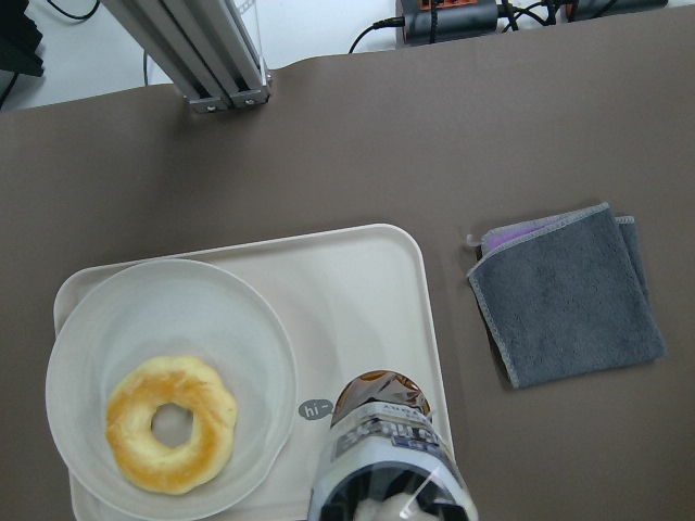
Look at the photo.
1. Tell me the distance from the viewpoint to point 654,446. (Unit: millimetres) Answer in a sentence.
That's 394mm.
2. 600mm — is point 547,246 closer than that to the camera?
yes
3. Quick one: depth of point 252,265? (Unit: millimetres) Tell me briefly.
About 422mm from the camera.
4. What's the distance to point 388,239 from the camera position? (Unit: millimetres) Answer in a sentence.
Point 388,239 sits about 417mm away.
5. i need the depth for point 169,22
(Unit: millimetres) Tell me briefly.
About 306mm.
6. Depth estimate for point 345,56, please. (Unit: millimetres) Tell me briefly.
Close to 436mm.
